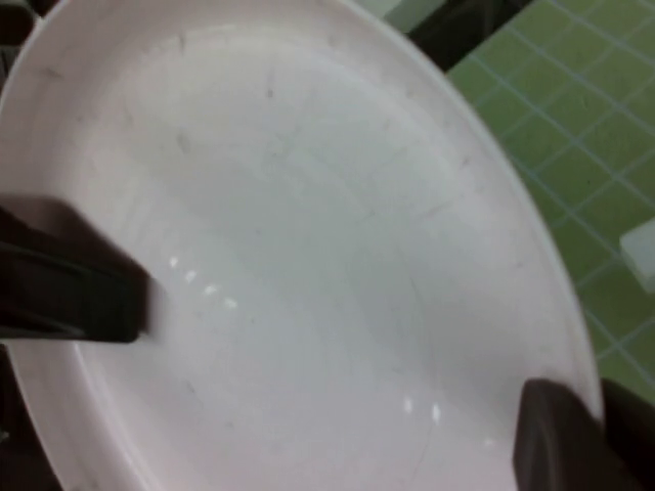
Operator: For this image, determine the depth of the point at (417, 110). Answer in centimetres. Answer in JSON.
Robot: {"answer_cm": 12.1}
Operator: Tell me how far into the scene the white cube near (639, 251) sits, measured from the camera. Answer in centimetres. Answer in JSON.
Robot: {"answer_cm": 38.8}
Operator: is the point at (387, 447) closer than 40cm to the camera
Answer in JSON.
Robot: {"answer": true}
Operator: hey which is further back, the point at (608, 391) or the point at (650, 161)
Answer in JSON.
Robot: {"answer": "point at (650, 161)"}
